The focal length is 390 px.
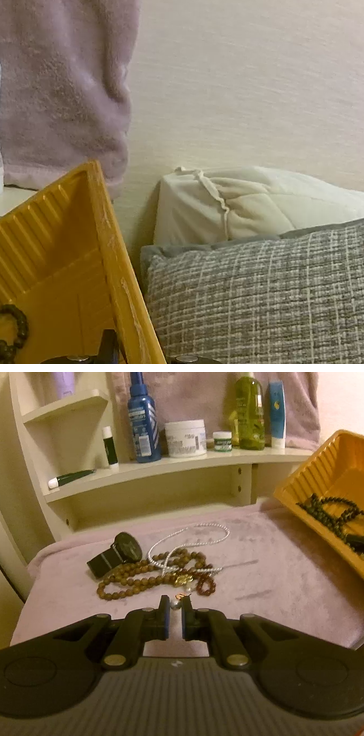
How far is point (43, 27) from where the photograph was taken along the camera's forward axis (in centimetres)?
36.5

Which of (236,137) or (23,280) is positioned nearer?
(23,280)

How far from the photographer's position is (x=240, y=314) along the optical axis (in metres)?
0.29

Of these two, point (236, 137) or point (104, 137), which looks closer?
point (104, 137)

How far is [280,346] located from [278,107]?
0.34 metres

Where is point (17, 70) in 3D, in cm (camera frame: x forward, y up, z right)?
(37.6, 12.1, -16.5)

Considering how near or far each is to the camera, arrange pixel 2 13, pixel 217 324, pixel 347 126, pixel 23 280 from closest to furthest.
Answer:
pixel 217 324, pixel 23 280, pixel 2 13, pixel 347 126

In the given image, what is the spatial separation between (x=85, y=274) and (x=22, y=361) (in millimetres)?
86

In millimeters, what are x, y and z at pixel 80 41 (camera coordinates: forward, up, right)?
(384, 148, -99)

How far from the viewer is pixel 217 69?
480 mm

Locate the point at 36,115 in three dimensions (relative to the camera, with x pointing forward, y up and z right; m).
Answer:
(0.397, 0.073, -0.151)

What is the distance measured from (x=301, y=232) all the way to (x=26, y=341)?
251 millimetres

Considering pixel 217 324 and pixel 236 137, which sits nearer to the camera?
pixel 217 324

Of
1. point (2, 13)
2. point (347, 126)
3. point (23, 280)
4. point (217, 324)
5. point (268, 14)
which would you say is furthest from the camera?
point (347, 126)

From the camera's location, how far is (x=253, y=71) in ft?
1.62

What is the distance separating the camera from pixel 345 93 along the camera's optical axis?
1.761 ft

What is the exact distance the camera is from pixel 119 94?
0.41 m

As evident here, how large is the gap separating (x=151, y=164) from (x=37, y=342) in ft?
0.94

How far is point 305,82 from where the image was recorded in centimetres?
51.6

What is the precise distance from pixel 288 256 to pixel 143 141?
0.24 m

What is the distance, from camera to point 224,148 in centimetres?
51.7

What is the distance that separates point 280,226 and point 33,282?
0.784 ft

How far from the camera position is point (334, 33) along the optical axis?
50.3 centimetres
